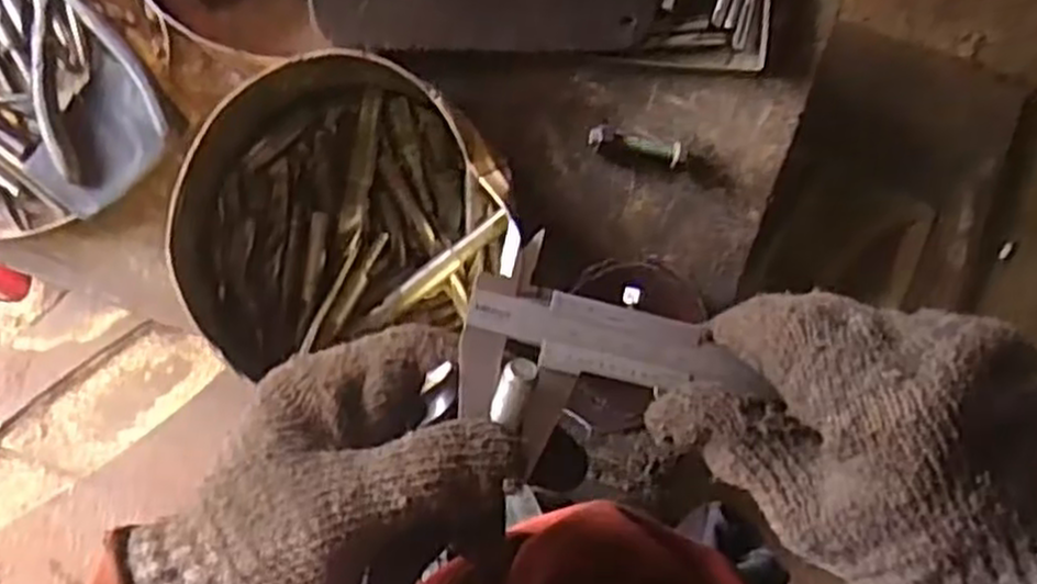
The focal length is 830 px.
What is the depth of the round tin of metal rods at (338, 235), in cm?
48.8
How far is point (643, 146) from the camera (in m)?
0.53
